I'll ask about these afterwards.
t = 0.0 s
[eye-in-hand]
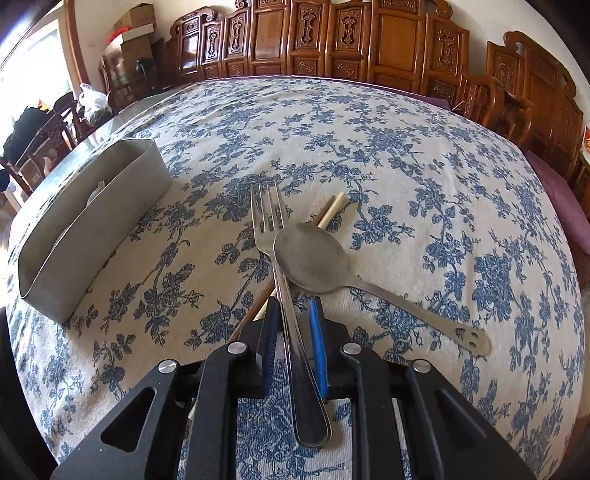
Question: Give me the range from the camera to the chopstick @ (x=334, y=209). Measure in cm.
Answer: 17.3 centimetres

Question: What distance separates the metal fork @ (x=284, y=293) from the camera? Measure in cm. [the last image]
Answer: 12.9 centimetres

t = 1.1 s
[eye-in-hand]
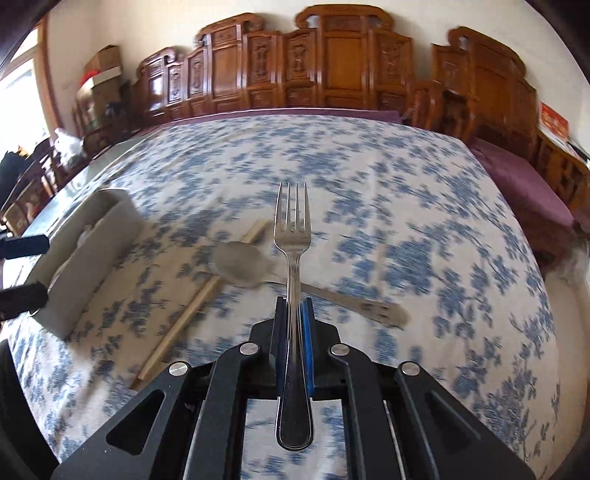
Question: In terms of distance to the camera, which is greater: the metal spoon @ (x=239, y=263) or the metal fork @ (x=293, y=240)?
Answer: The metal spoon

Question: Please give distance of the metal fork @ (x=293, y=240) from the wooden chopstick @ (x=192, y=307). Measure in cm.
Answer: 10.5 centimetres

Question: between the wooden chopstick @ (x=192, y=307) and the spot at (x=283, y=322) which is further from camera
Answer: The wooden chopstick @ (x=192, y=307)

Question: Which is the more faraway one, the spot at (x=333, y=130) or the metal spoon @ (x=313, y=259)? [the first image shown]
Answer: The spot at (x=333, y=130)

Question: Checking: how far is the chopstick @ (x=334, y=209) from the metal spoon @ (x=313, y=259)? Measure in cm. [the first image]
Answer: 5.4 centimetres

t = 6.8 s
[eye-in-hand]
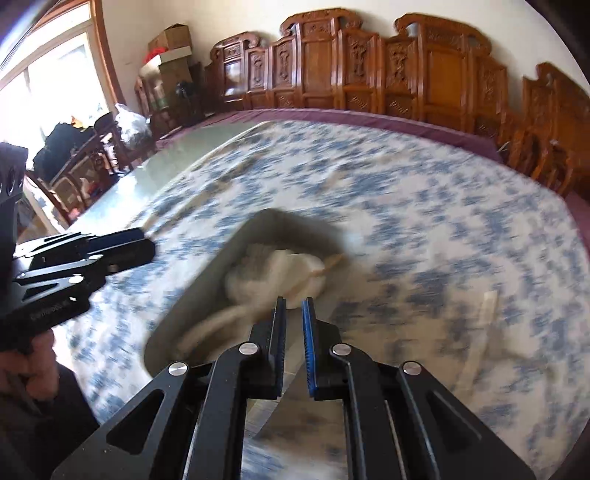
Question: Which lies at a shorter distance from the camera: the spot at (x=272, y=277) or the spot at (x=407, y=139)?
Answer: The spot at (x=272, y=277)

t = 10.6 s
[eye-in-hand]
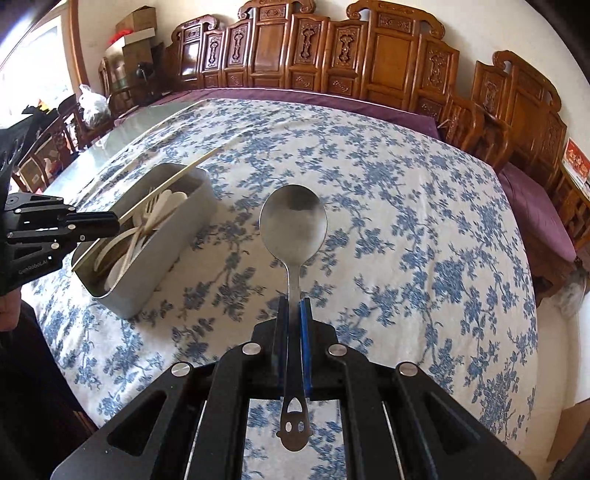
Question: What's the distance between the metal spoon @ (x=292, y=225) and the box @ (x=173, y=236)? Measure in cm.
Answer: 16.2 centimetres

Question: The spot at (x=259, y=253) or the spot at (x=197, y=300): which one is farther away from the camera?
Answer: The spot at (x=259, y=253)

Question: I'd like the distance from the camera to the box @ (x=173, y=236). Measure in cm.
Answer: 23.2 centimetres

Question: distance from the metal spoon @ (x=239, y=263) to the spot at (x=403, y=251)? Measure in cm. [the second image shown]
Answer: 15.1 centimetres

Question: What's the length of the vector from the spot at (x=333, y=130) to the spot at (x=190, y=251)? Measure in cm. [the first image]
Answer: 22.7 centimetres

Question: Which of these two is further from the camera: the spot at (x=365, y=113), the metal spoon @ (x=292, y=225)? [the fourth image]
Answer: The spot at (x=365, y=113)

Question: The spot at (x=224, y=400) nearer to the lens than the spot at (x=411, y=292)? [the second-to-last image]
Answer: Yes

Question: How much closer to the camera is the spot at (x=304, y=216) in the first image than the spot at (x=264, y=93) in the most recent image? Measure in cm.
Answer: 83.1 centimetres

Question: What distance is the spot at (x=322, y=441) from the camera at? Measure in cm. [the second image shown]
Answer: 10.0 centimetres

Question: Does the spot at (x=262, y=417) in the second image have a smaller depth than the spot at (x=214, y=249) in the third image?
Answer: Yes

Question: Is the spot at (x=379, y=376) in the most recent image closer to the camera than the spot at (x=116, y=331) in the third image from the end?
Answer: Yes

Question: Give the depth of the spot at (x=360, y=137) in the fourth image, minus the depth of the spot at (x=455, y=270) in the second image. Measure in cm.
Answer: 26.1 centimetres

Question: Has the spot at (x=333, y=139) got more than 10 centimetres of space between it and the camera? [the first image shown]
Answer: Yes

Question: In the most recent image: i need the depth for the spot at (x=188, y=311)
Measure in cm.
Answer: 21.2 centimetres

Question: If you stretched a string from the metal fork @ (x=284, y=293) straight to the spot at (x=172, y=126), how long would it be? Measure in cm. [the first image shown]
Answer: 38.8 centimetres

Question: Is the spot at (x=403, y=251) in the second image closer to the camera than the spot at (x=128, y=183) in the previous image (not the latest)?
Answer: Yes

